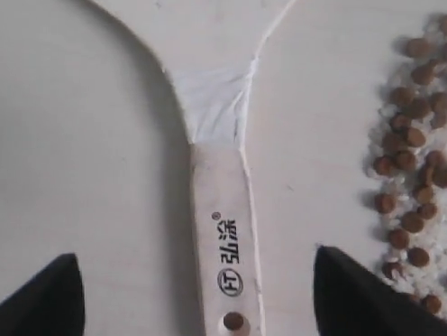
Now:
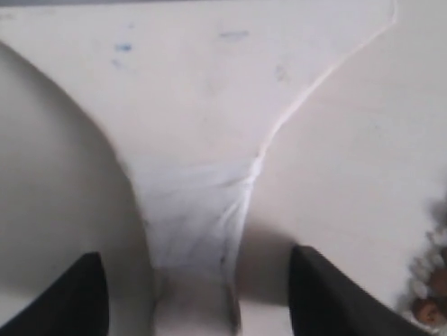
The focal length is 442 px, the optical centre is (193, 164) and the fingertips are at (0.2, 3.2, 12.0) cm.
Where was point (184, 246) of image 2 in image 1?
[209, 125]
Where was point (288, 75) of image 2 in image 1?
[267, 1]
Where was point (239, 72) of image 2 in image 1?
[236, 4]
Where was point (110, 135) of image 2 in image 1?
[157, 53]
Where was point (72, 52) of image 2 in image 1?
out of view
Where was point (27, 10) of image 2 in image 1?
out of view
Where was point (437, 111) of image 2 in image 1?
[375, 23]
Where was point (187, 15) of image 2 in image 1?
out of view
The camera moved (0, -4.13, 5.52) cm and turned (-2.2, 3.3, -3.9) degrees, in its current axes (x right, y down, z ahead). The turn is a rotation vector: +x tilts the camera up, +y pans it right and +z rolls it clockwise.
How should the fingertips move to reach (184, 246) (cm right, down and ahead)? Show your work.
In image 1: (209, 125)
Lens distortion: small
Without the rotation = (209, 125) rotated by (2.2, -3.3, 3.9) degrees = (187, 108)
Parallax in y = 108 - 246 = -138 px
Pixels from centre = 108 - 164 = -56 px
Depth = (focal length * move down - pixels from centre * move ahead) / parallax = (442 * (-4.13) - (-56) * 5.52) / (-138) = (-1825.46 - (-309.12)) / (-138) = -1516.34 / (-138) = 11.0 cm
Right of the camera = (x - centre x) * depth / focal length = (184 - 193) * 11.0 / 442 = -0.2 cm
Down from the camera = (y - centre y) * depth / focal length = (246 - 164) * 11.0 / 442 = 2.0 cm
From the fingertips = (right, down, depth) - fingertips = (-0.2, 2.0, 11.0) - (0.2, 3.2, 12.0) = (-0.4, -1.2, -1.0) cm
Between the fingers? maybe
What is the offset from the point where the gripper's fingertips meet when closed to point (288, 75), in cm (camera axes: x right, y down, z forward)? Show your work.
In image 1: (267, 1)
Lens distortion: small
Without the rotation = (267, 1) rotated by (2.2, -3.3, 3.9) degrees = (253, -12)
Parallax in y = -12 - 75 = -87 px
Pixels from centre = -12 - 164 = -176 px
Depth = (focal length * move down - pixels from centre * move ahead) / parallax = (442 * (-4.13) - (-176) * 5.52) / (-87) = (-1825.46 - (-971.52)) / (-87) = -853.94 / (-87) = 9.8 cm
Right of the camera = (x - centre x) * depth / focal length = (288 - 193) * 9.8 / 442 = 2.1 cm
Down from the camera = (y - centre y) * depth / focal length = (75 - 164) * 9.8 / 442 = -2.0 cm
From the fingertips = (right, down, depth) - fingertips = (2.1, -2.0, 9.8) - (0.2, 3.2, 12.0) = (1.9, -5.2, -2.2) cm
Between the fingers? no
